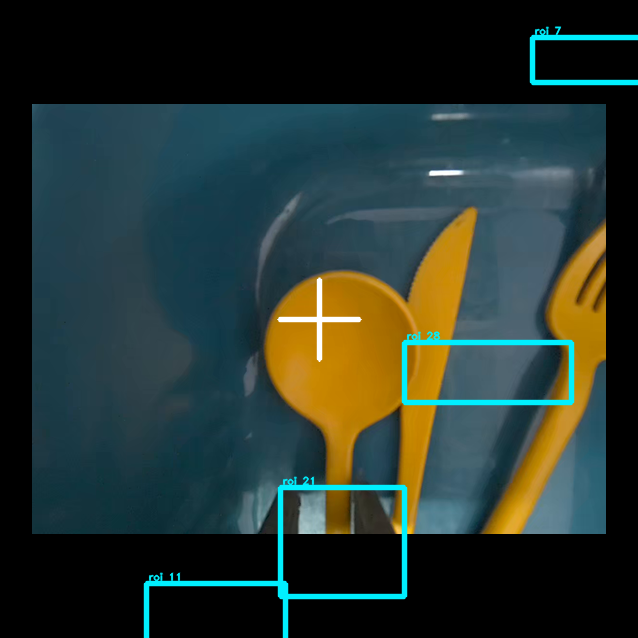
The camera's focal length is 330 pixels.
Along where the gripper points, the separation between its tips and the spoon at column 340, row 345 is 0.9 cm.
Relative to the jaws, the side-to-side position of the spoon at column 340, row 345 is 0.6 cm to the right.
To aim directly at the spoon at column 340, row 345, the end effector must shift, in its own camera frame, up.
